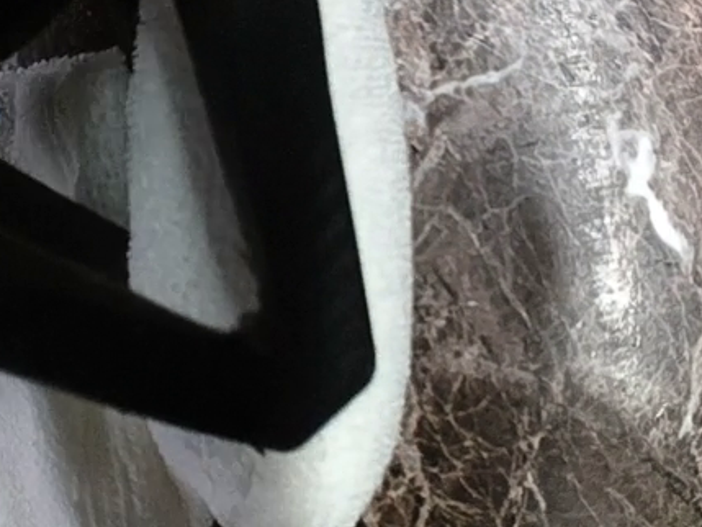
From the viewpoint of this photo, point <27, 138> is 102 millimetres away.
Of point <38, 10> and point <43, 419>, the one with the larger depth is point <43, 419>.
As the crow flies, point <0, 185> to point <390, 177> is 59 millimetres.
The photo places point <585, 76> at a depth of 96 millimetres.
